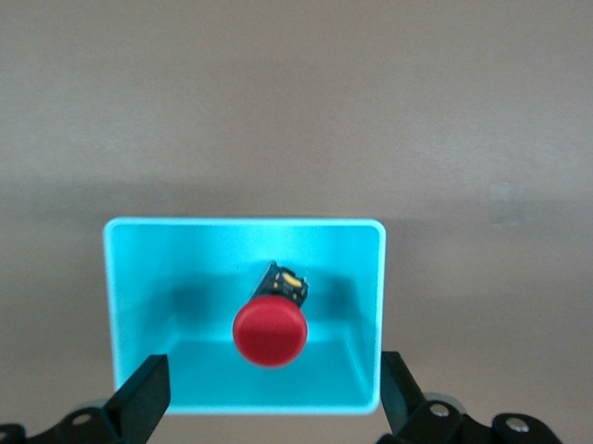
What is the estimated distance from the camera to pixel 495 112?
0.248 meters

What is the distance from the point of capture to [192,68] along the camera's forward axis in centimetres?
24.0

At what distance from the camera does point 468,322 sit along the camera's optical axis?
0.270m

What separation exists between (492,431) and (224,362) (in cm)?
17.7

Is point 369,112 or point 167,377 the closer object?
point 167,377

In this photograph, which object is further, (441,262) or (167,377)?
(441,262)

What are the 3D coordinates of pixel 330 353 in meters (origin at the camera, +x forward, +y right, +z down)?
(0.250, 0.022, 0.089)

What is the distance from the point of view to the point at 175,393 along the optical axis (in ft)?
0.686

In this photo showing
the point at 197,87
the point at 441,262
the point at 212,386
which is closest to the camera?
the point at 212,386

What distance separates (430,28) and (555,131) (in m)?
0.114

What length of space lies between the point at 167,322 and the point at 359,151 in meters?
0.180

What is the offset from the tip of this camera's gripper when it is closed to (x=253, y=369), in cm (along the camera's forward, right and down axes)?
(6.9, -2.0, 3.2)

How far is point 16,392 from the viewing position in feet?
0.892

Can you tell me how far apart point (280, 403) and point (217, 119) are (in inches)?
7.27

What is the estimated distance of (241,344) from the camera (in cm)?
18.6

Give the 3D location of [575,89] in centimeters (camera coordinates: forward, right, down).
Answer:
(24.6, 19.1, -9.5)

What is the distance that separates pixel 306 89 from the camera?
0.799ft

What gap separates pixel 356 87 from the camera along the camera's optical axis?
0.800 feet

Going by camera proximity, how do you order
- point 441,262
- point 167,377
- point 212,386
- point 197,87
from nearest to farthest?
1. point 167,377
2. point 212,386
3. point 197,87
4. point 441,262

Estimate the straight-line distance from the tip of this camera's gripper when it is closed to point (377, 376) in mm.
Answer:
72

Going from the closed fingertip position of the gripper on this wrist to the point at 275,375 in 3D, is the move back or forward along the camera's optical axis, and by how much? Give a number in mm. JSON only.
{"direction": "forward", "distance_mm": 63}

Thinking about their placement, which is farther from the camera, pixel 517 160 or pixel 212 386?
pixel 517 160

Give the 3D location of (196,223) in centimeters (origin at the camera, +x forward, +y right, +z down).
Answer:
(21.2, -6.0, -0.2)

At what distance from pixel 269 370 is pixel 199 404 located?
49mm

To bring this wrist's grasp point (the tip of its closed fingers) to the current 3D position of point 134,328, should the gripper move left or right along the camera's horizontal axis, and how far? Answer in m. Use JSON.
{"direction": "left", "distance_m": 0.085}

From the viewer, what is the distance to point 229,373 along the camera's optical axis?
0.229 meters

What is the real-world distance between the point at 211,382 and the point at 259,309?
0.072 m
